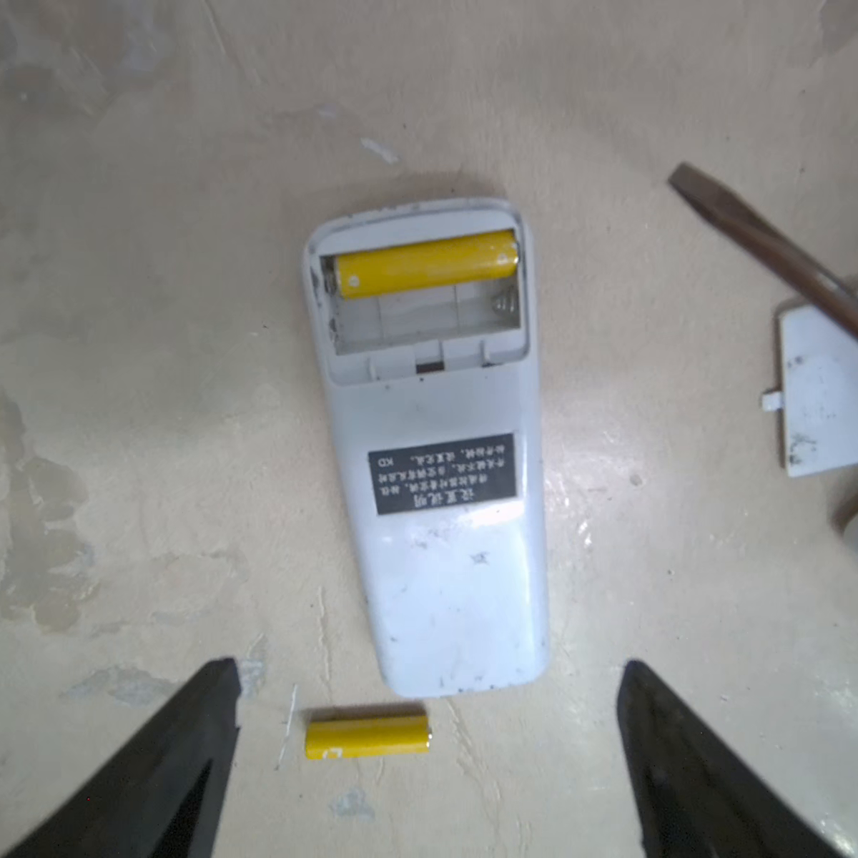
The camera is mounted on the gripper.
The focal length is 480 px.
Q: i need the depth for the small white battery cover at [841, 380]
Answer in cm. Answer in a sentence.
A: The small white battery cover at [841, 380] is at a depth of 13.4 cm.
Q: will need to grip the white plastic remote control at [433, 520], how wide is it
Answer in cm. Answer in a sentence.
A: The white plastic remote control at [433, 520] is approximately 5.3 cm in width.
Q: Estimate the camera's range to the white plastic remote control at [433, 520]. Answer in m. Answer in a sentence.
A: The white plastic remote control at [433, 520] has a depth from the camera of 0.130 m.
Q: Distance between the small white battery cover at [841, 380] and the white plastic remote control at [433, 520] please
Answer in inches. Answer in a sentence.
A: The real-world distance between the small white battery cover at [841, 380] and the white plastic remote control at [433, 520] is approximately 4.7 in.
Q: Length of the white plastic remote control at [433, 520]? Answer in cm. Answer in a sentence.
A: The maximum extent of the white plastic remote control at [433, 520] is roughly 13.2 cm.
